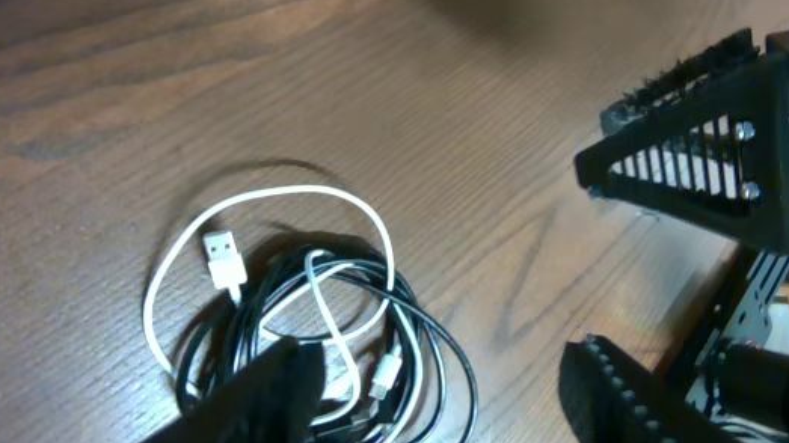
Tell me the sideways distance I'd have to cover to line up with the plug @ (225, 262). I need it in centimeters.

Roughly 10.0 cm left for the plug @ (225, 262).

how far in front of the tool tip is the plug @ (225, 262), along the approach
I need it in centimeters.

11.5 cm ahead.

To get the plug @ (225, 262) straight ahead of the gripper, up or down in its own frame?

Move down.

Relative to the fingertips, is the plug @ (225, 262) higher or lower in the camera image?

The plug @ (225, 262) is higher in the camera image.

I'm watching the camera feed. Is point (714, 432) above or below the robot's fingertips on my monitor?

In the 2D image, point (714, 432) is below the robot's fingertips.

